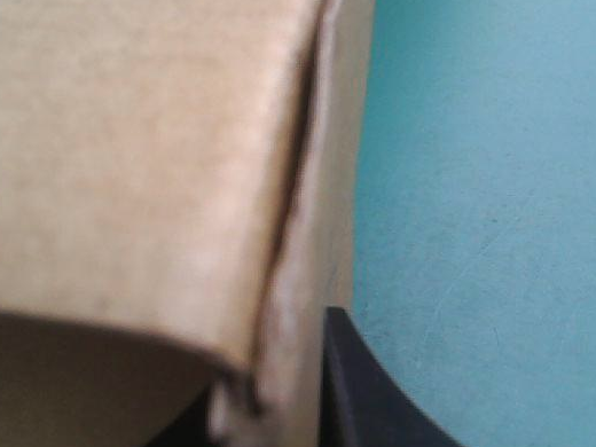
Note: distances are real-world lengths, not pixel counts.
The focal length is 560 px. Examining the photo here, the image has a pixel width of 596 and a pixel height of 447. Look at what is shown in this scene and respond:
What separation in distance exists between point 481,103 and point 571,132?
4.6 cm

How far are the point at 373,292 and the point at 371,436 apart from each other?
180mm

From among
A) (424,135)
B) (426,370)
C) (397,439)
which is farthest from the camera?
(424,135)

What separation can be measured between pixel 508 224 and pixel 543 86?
91 millimetres

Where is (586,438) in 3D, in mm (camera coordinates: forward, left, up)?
(215, -106, -79)

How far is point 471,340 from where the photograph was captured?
23.8 cm

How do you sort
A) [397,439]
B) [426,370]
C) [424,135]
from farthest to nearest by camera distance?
[424,135] > [426,370] > [397,439]

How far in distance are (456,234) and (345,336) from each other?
0.568 feet

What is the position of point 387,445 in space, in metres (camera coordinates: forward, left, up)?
(0.072, -0.011, -0.028)

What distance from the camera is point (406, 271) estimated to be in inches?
10.11

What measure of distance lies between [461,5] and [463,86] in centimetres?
6.8

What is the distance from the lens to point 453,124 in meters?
0.30

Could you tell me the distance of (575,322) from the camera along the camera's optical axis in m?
0.24

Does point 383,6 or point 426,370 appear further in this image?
point 383,6

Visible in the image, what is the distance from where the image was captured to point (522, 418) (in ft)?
0.72

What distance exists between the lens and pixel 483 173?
279mm

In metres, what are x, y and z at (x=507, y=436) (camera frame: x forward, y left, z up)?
(0.218, -0.078, -0.079)

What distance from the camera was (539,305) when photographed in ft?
0.79

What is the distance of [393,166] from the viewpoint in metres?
0.29

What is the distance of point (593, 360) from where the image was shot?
0.23 metres

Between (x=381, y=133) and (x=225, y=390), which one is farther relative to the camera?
(x=381, y=133)

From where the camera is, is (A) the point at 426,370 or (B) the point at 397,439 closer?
(B) the point at 397,439

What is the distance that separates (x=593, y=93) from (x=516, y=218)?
0.296 ft
